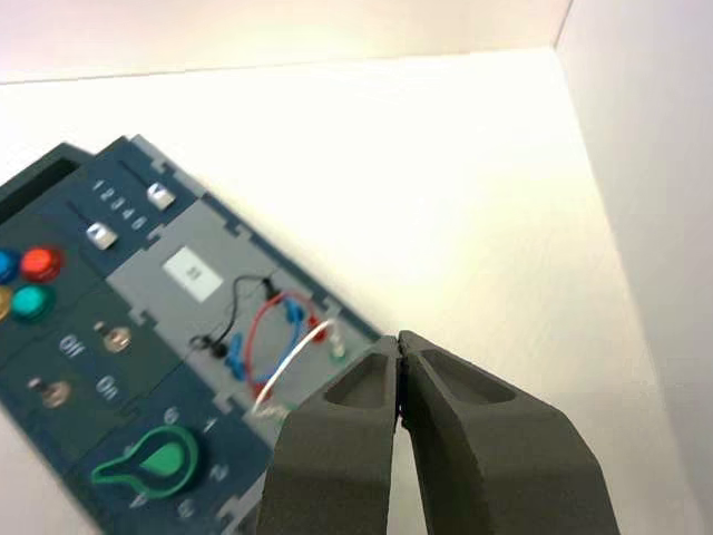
Q1. Can you tell how far point <109, 427> is from the camera?
A1. 13.1 inches

Q2. Is point <361, 304> nearer than 8 inches to the camera or not? (Y/N)
A2. N

Q3. camera to point <371, 46> distance pls
A3. 22.7 inches

Q4. Is point <330, 186> set back farther from the camera than point <168, 276>? (Y/N)
A4. Y

